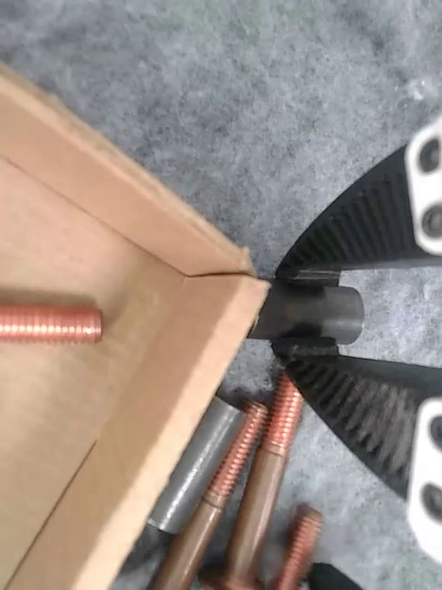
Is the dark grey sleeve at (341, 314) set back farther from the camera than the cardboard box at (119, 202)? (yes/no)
yes
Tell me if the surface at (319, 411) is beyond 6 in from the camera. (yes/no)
no
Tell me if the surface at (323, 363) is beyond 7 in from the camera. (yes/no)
no
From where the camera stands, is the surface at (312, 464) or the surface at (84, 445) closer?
surface at (84, 445)
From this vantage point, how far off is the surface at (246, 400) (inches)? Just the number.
5.2
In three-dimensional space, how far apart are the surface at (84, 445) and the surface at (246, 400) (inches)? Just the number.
1.9
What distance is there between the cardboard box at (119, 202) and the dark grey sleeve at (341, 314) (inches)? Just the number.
2.8
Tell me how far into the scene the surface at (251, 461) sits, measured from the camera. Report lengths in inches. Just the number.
5.2
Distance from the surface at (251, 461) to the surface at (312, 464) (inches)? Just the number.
0.8
